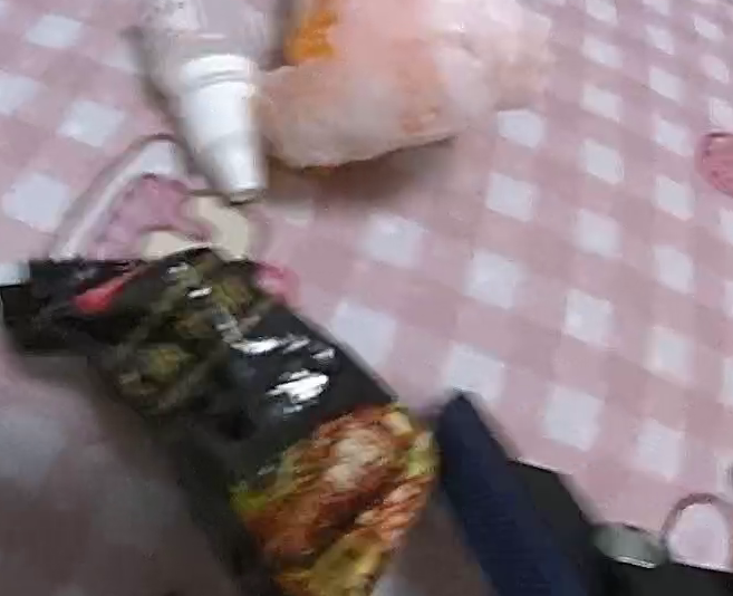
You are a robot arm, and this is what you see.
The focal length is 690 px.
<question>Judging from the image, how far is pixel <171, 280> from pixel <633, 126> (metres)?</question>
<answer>0.142 m</answer>
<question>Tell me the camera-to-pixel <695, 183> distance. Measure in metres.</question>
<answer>0.184 m</answer>
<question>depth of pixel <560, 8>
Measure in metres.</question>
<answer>0.207 m</answer>
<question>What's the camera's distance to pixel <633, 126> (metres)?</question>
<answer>0.187 m</answer>
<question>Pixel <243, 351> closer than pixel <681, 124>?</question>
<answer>Yes</answer>
